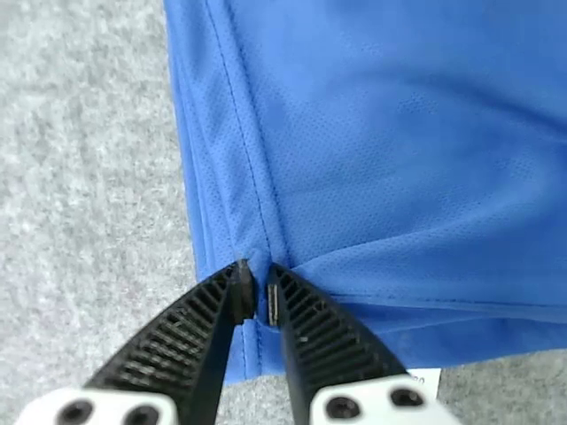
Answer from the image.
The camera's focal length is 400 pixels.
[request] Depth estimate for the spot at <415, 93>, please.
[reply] 12.5 cm
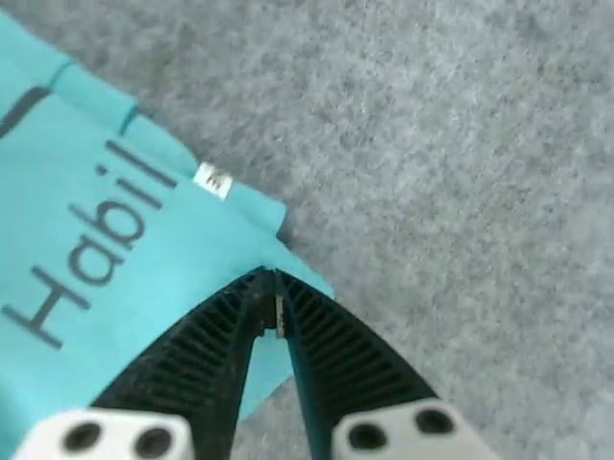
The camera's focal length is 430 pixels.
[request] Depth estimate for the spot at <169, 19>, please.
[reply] 13.0 cm
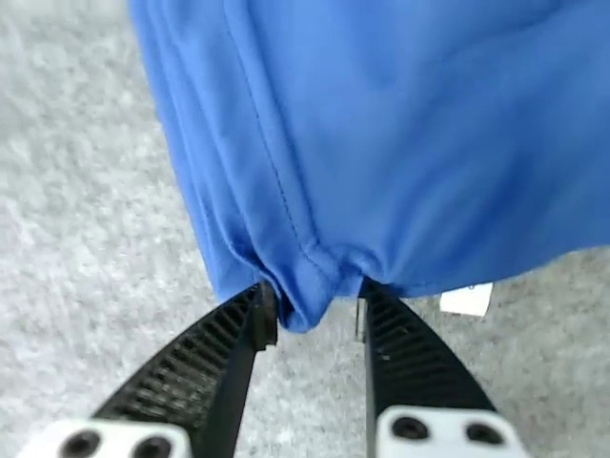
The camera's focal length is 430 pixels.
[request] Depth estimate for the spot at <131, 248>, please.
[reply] 13.4 cm
